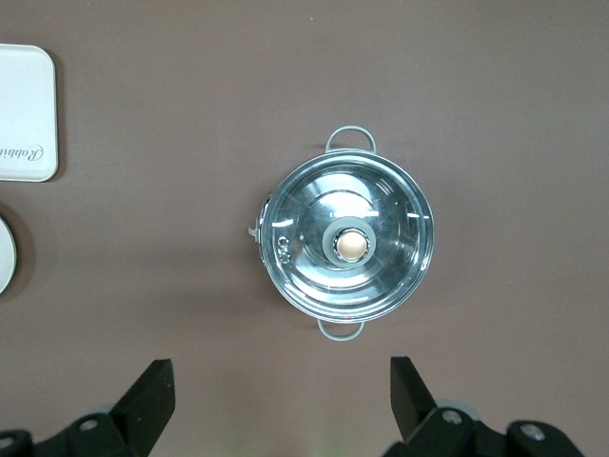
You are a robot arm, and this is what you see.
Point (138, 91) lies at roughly 61.4 centimetres from the camera.
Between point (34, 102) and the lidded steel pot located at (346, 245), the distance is 57.4 centimetres.
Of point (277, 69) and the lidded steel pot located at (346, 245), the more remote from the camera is point (277, 69).
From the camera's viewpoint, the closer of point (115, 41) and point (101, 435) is point (101, 435).
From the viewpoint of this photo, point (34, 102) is 60.9 centimetres away.
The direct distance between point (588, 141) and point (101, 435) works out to 78.5 centimetres.
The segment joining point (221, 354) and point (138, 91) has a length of 48.0 centimetres.
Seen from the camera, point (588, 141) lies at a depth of 62.8 centimetres.
